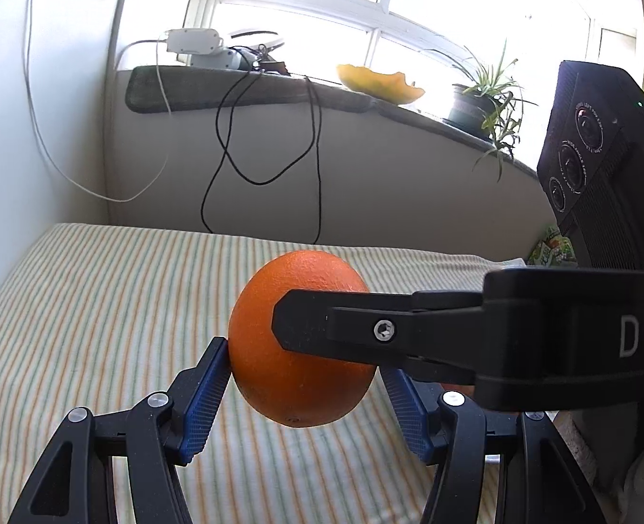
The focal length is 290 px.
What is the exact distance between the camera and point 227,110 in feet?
1.304

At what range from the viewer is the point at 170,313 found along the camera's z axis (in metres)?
0.224

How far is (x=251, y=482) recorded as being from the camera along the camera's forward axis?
0.134 m

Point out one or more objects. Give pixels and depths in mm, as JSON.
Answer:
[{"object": "striped cloth", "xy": [88, 311], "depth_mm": 193}]

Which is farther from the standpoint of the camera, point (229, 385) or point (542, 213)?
point (542, 213)

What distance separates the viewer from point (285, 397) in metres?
0.089

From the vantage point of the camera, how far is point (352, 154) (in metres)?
0.506

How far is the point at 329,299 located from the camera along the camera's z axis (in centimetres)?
8.0

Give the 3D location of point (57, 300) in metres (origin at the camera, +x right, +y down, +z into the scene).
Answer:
(-0.241, 0.035, 0.186)

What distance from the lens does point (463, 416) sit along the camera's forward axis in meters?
0.065

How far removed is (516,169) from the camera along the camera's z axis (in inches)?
23.54

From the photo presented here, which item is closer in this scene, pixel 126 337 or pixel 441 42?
pixel 126 337

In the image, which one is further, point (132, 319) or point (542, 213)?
point (542, 213)

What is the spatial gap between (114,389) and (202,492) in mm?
94

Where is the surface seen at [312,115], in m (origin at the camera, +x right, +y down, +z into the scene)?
(-0.013, -0.238, 0.437)

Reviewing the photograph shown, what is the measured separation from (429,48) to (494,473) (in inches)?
57.51

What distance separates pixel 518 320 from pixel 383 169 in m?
0.543

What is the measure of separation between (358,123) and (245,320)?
46.5cm
